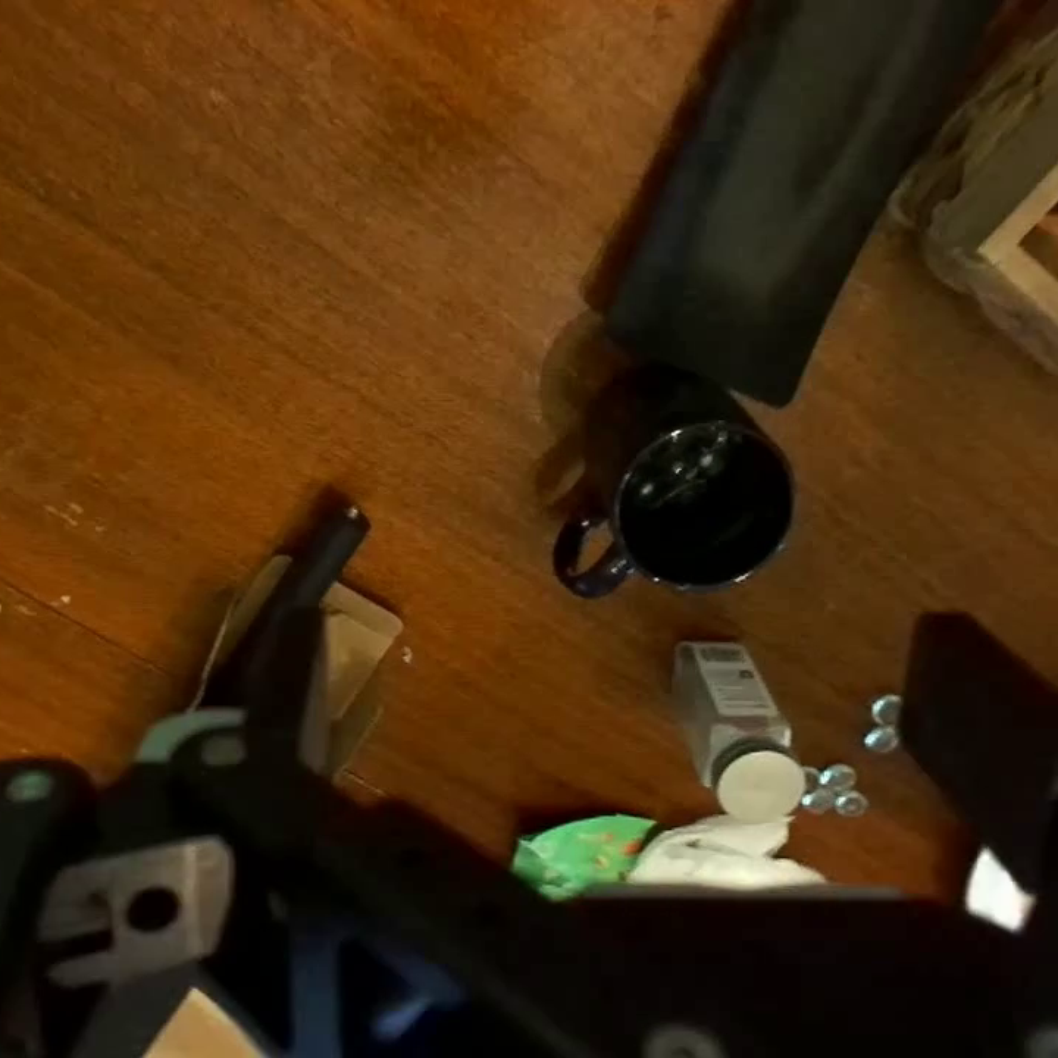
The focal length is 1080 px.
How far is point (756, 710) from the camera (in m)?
0.541
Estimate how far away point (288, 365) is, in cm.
54.9
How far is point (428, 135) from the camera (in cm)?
50.2
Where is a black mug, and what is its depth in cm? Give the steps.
Location: (685, 487)
Edges: (660, 582), (709, 382)
Apparent size = sqrt((709 - 660)^2 + (582 - 382)^2) = 206 px
Physical size: about 9.5 cm
Depth = focal length * physical size / apparent size = 1080 * 9.5 / 206 = 49.8 cm
